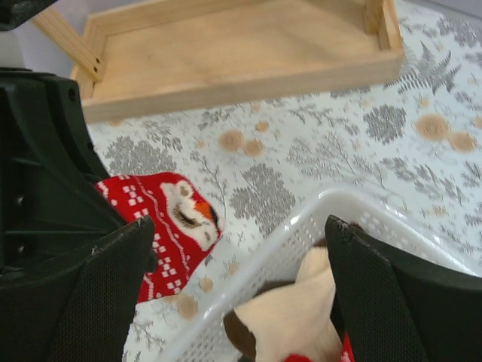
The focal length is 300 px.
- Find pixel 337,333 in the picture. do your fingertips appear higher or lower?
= higher
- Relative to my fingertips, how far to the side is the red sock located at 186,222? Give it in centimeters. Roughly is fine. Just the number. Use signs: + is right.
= -3
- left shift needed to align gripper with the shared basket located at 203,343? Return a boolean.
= true
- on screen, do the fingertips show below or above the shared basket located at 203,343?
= above
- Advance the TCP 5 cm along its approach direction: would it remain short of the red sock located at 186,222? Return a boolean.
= false
